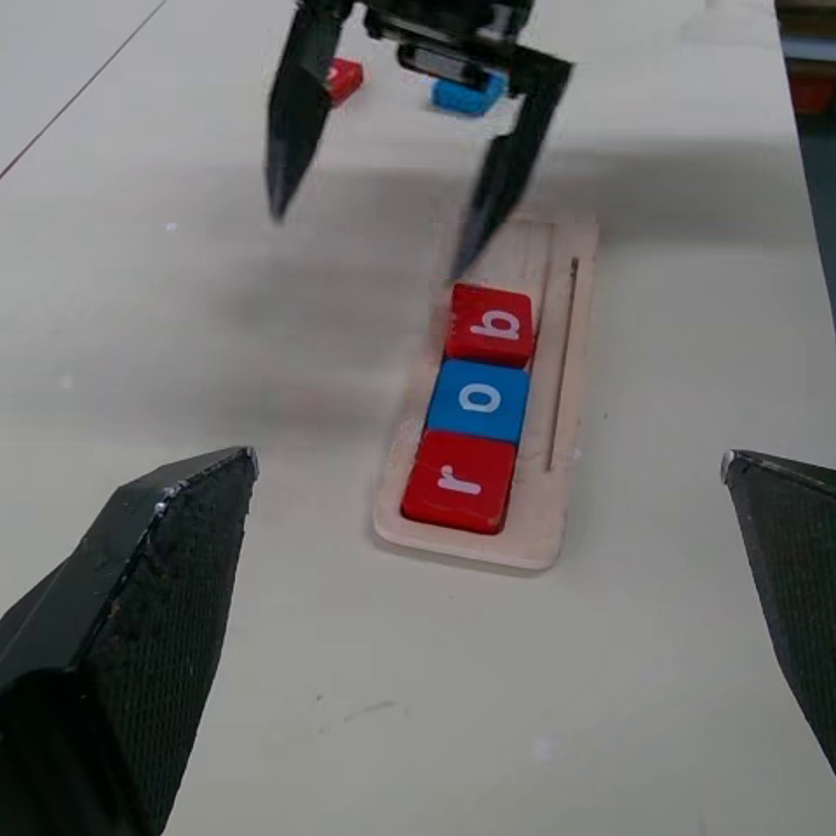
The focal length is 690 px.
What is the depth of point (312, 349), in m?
0.253
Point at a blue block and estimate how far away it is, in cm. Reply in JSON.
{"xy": [481, 399], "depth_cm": 23.3}
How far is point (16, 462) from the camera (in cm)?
22.3
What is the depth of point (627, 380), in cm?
24.7
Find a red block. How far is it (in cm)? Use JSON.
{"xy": [460, 478], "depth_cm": 21.4}
